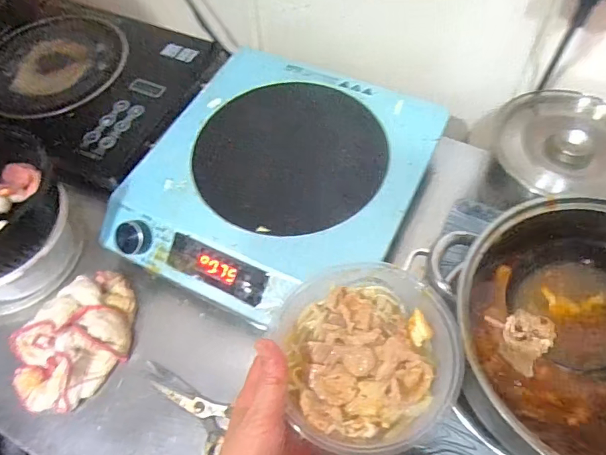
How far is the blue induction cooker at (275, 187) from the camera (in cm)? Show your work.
Edge pixels: (332, 72), (213, 302)
Real size ≈ 33.3 cm
Size in pixels = √((332 - 213)² + (302 - 72)²) = 259 px
Focal length ≈ 460 px
Distance = focal length × real size / size in pixels = 460 × 33.3 / 259 = 59.1 cm
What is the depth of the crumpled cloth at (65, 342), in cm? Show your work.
Edge pixels: (18, 397), (132, 289)
Real size ≈ 17.7 cm
Size in pixels = √((132 - 18)² + (397 - 289)²) = 157 px
Distance = focal length × real size / size in pixels = 460 × 17.7 / 157 = 51.9 cm
